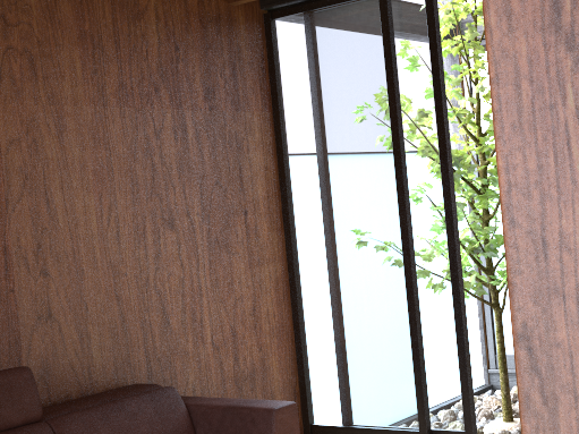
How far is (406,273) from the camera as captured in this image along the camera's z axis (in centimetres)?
483

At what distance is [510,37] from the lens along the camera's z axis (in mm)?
294

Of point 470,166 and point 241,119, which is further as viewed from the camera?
point 470,166

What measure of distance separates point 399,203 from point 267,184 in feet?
2.48

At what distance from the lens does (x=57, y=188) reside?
4182 mm

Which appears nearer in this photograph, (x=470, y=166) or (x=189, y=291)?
(x=189, y=291)

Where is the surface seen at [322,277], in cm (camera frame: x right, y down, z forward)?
(17, 31, 517)

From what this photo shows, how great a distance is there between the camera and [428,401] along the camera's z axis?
487 centimetres

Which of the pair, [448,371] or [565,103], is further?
[448,371]

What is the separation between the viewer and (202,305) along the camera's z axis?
4780 millimetres

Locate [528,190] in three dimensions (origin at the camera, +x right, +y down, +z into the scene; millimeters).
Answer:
(71, -8, 294)

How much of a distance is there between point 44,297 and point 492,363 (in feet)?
12.2

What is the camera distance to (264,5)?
17.2 ft

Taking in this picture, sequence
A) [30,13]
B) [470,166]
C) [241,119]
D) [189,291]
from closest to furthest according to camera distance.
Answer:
[30,13] → [189,291] → [241,119] → [470,166]

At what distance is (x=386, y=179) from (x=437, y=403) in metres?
1.12

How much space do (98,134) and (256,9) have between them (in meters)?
1.31

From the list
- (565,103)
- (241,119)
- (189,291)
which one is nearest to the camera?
(565,103)

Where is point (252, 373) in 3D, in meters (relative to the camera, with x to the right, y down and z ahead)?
(-0.18, 0.78, 5.01)

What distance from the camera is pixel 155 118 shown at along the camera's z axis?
15.2 feet

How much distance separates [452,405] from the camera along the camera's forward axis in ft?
15.7

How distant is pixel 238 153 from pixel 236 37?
587mm

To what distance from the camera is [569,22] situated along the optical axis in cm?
28

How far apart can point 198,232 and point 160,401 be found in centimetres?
96
